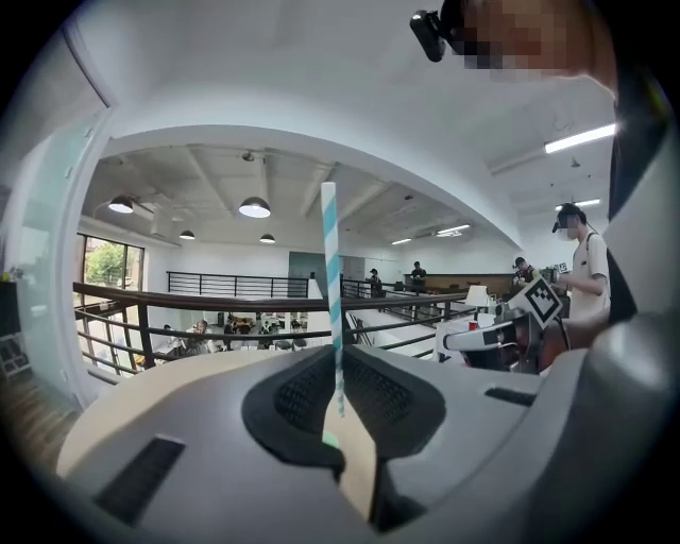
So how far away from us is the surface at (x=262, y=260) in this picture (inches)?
245.5in.
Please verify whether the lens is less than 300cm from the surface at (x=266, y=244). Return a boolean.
False
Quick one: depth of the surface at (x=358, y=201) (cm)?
480.8cm.
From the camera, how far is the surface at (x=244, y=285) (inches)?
234.8in.
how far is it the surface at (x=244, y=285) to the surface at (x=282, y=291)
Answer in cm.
156.1cm.
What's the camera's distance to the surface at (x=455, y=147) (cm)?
178.4cm.
